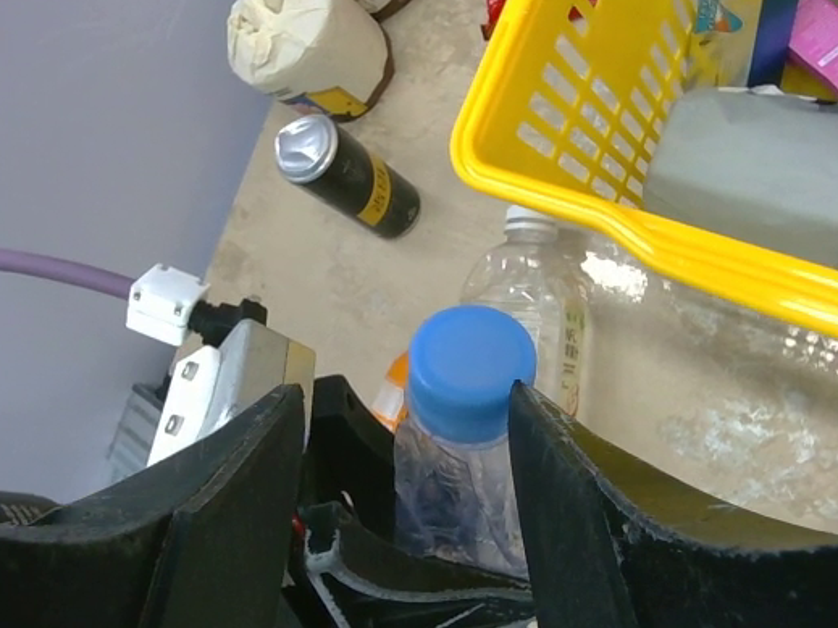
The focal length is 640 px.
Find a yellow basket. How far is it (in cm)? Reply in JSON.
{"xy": [569, 100], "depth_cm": 33.7}
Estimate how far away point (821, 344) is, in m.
0.41
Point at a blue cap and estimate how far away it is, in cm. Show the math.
Location: (472, 351)
Edge pixels: (435, 435), (497, 311)
Apparent size = √((497 - 435)² + (435 - 311)²) = 139 px
True size ≈ 3.5 cm
Distance from the camera = focal length × true size / apparent size = 640 × 3.5 / 139 = 16.1 cm
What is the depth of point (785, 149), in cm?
34.0
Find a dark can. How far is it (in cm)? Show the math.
Location: (322, 159)
Edge pixels: (327, 202), (367, 151)
Apparent size = √((367 - 327)² + (202 - 151)²) = 65 px
True size ≈ 5.1 cm
Distance from the camera = focal length × true size / apparent size = 640 × 5.1 / 65 = 50.2 cm
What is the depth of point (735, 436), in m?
0.43
